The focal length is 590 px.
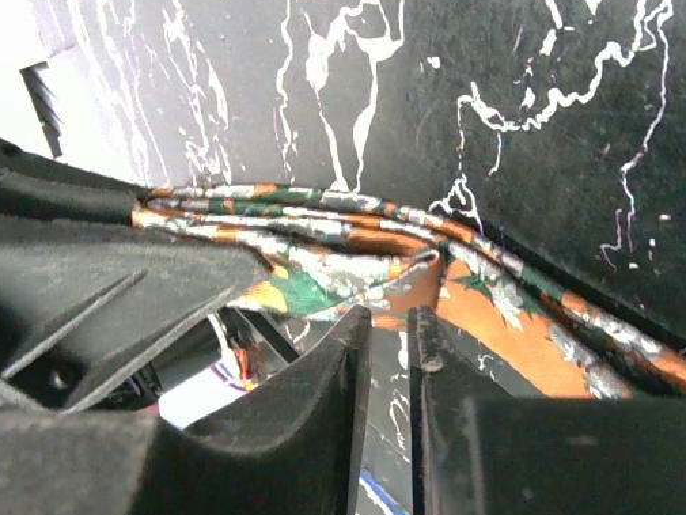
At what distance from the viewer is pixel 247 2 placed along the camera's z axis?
0.223 meters

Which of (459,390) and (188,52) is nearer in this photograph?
(459,390)

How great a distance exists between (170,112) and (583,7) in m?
0.263

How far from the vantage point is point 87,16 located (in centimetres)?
37.4

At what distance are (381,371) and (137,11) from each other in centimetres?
21.8

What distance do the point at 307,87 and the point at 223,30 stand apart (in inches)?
2.26

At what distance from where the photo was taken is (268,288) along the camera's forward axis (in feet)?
0.617

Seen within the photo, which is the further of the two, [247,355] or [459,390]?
[247,355]

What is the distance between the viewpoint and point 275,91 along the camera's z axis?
23.7cm

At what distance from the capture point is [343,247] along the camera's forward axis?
173mm

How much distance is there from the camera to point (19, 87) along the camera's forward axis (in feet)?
1.858

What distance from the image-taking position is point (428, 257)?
0.553 ft

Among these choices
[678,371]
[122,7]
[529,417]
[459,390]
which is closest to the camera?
[529,417]

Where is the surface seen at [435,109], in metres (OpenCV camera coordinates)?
(0.027, -0.043, 0.169)

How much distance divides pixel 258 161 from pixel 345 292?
0.120 meters

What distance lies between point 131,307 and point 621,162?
0.470 ft

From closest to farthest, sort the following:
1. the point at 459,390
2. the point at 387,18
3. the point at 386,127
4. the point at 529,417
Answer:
the point at 529,417
the point at 459,390
the point at 387,18
the point at 386,127

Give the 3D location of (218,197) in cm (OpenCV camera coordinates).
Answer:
(-4.0, -1.9, 19.6)

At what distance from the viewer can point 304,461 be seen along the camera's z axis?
0.239 feet

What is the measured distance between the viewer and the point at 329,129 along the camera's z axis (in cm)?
21.8

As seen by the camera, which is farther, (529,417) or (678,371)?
(678,371)

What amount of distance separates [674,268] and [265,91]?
0.171 metres

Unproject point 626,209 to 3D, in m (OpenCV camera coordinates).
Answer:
(0.067, -0.011, 0.131)
